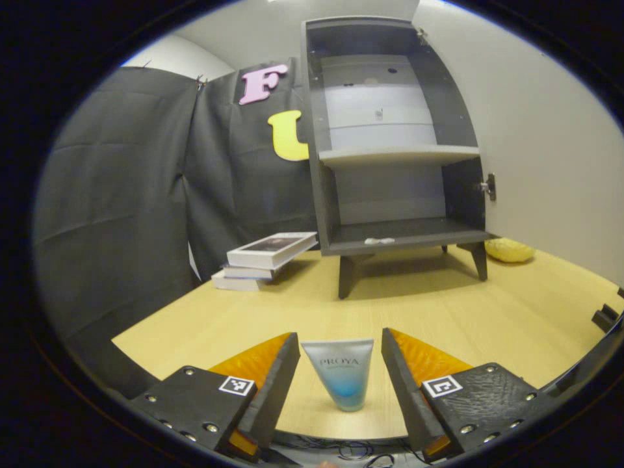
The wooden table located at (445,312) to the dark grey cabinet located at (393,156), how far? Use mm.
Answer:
177mm
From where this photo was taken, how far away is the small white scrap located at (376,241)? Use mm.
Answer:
197mm
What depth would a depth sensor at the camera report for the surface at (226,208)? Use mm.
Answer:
459mm
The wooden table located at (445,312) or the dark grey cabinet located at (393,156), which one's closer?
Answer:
the wooden table
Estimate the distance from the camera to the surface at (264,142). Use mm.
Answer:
422mm
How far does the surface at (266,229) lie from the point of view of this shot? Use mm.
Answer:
453mm
